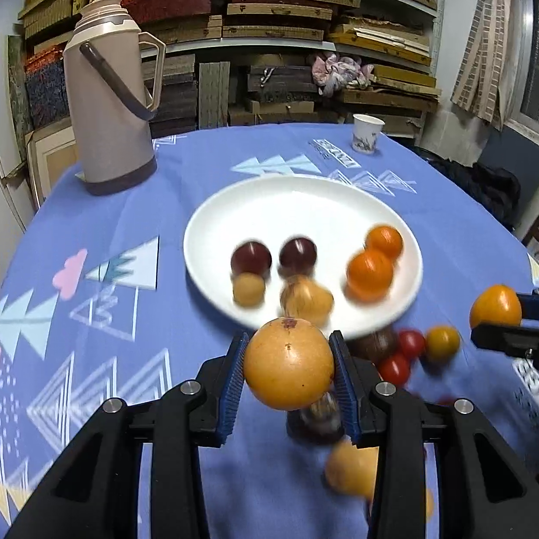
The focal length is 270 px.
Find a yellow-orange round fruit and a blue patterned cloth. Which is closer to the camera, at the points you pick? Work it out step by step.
Yellow-orange round fruit: pixel (288, 359), depth ≈ 9.4 cm
Blue patterned cloth: pixel (100, 312), depth ≈ 22.9 cm
Comparison: 9.4 < 22.9
Closer: yellow-orange round fruit
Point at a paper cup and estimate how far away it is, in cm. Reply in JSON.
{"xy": [366, 125], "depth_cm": 51.9}
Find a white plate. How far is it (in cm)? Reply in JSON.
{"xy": [271, 210], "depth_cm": 35.0}
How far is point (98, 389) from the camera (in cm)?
17.2
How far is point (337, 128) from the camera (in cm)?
69.6
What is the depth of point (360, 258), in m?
0.240
